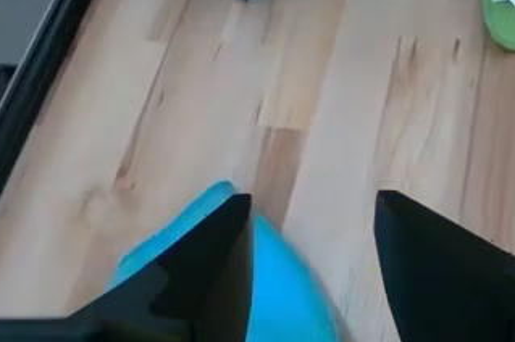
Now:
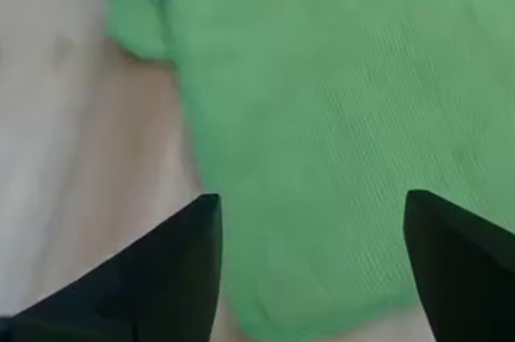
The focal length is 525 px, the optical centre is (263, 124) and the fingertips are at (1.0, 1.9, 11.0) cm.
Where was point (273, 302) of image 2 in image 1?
out of view
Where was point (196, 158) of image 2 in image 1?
out of view
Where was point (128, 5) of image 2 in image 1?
[499, 14]
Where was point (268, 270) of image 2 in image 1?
out of view
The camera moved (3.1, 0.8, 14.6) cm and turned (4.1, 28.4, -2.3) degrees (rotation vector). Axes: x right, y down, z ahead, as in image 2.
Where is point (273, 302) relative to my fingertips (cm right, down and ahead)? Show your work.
Same point in image 1: out of view, so can't triangulate
Depth by eye ≈ 17.1 cm
Right of the camera = (x - centre x) × depth / focal length = (273 - 263) × 17.1 / 525 = 0.3 cm
Down from the camera = (y - centre y) × depth / focal length = (302 - 124) × 17.1 / 525 = 5.8 cm
From the fingertips = (right, down, depth) - fingertips = (0.3, 5.8, 17.1) - (1.0, 1.9, 11.0) = (-0.7, 3.9, 6.1) cm
Is that point where the fingertips would close? no
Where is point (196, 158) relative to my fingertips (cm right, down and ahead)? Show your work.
Same point in image 1: out of view, so can't triangulate
Depth by eye ≈ 19.3 cm
Right of the camera = (x - centre x) × depth / focal length = (196 - 263) × 19.3 / 525 = -2.5 cm
Down from the camera = (y - centre y) × depth / focal length = (158 - 124) × 19.3 / 525 = 1.2 cm
From the fingertips = (right, down, depth) - fingertips = (-2.5, 1.2, 19.3) - (1.0, 1.9, 11.0) = (-3.5, -0.7, 8.3) cm
Is that point where the fingertips would close? no
